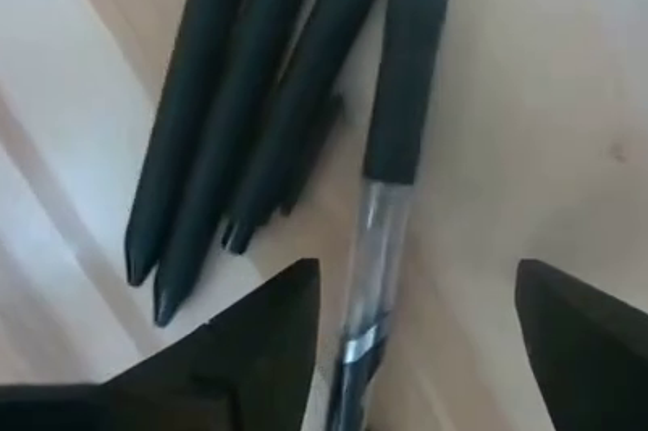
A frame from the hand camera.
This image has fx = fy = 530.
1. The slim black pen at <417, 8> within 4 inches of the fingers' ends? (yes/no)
Yes
